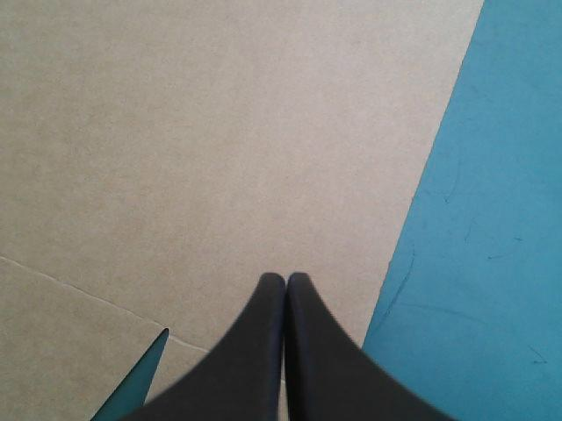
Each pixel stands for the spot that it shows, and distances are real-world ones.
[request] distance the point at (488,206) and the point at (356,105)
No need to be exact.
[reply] About 9 centimeters
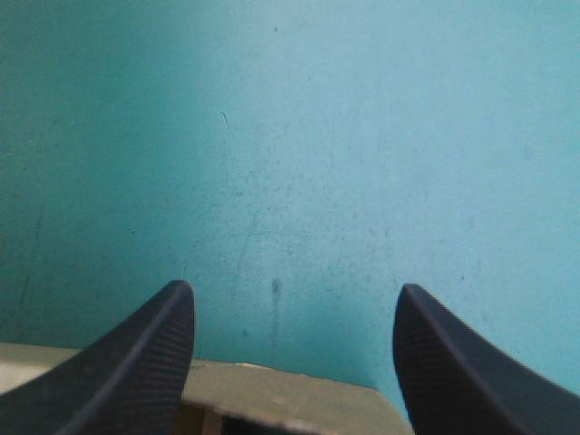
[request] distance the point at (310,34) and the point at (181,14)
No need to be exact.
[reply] About 12 centimeters
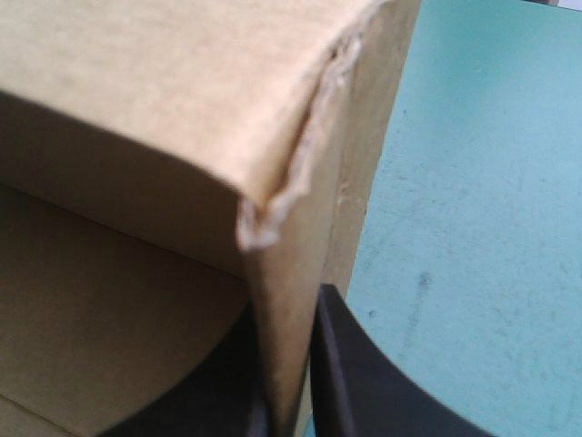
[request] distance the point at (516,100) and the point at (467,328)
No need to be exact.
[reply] About 21 centimeters
